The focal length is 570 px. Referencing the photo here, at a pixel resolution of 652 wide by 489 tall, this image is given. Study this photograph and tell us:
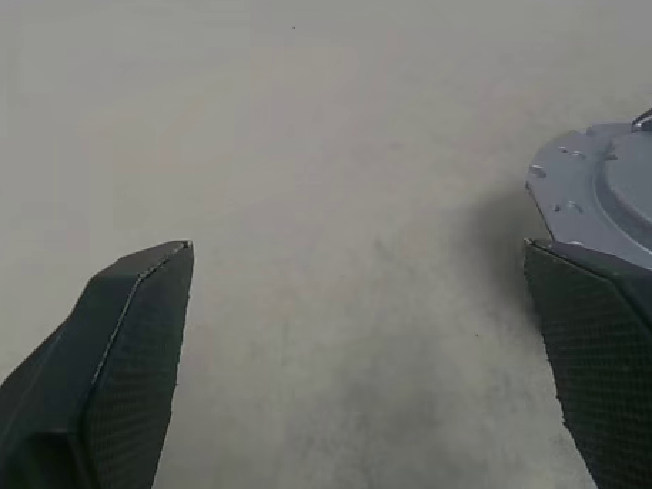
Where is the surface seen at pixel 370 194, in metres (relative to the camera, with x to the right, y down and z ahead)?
(0.017, -0.020, 0.221)

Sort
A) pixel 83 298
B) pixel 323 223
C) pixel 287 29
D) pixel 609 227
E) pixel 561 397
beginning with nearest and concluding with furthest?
1. pixel 83 298
2. pixel 561 397
3. pixel 609 227
4. pixel 323 223
5. pixel 287 29

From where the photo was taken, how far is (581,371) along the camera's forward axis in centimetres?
8.6

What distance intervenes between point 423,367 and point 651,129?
0.355ft

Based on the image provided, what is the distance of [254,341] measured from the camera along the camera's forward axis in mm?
171

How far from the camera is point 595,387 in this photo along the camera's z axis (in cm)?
8.2

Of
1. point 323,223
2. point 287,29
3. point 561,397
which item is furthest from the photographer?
point 287,29

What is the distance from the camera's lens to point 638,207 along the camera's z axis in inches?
6.15

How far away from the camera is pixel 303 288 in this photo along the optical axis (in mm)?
186

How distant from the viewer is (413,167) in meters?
0.234

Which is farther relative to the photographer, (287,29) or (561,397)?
(287,29)

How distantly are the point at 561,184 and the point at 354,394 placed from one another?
90 mm

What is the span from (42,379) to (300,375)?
0.107 m

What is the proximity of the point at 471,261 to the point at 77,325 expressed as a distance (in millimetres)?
152

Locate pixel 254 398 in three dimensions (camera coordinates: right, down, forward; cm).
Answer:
(-2.0, 4.3, 15.8)

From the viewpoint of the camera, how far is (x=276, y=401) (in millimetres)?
157

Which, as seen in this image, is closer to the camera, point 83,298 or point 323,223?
point 83,298

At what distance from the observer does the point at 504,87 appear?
0.919 feet

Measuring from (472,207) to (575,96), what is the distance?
0.350 feet

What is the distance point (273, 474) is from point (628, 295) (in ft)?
0.331

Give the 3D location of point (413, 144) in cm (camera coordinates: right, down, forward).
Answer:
(3.8, -4.4, 24.5)

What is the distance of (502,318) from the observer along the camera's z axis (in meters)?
0.179

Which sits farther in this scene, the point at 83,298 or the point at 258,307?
the point at 258,307
